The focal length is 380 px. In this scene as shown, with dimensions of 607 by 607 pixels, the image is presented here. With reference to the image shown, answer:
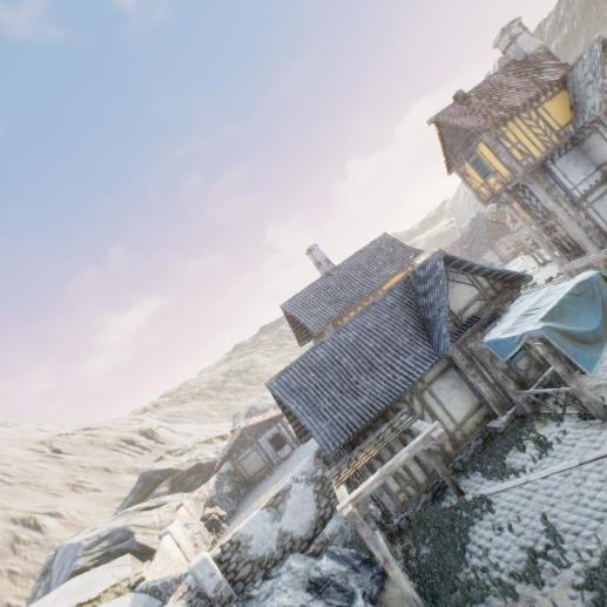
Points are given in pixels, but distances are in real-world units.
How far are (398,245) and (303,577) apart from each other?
21.5 m

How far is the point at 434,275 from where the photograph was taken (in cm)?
1415

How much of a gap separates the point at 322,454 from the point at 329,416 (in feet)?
11.2

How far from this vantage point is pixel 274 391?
563 inches

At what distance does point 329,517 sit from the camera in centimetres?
1466

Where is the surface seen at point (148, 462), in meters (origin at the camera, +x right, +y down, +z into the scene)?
(-26.35, 27.00, 65.12)

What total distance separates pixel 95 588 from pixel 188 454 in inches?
1000

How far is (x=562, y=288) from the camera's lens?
474 inches

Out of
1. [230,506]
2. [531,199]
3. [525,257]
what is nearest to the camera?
[531,199]

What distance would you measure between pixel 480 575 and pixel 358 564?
381 cm

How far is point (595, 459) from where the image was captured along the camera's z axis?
923 centimetres

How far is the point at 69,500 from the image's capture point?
2188 inches

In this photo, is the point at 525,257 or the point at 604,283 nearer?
the point at 604,283

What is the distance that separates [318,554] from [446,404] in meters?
6.89

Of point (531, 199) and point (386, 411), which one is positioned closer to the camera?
point (386, 411)

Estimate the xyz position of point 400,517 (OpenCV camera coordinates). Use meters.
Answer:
(3.16, 6.90, 12.24)

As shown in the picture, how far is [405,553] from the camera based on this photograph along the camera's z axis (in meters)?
11.1

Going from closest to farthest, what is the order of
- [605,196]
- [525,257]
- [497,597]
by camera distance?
[497,597]
[605,196]
[525,257]

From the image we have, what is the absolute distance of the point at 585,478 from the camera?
899 centimetres

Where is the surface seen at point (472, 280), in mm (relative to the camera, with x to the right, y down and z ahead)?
(6767, -941, 14871)

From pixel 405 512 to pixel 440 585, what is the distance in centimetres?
329

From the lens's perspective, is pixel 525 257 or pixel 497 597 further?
pixel 525 257

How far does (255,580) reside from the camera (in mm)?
12962
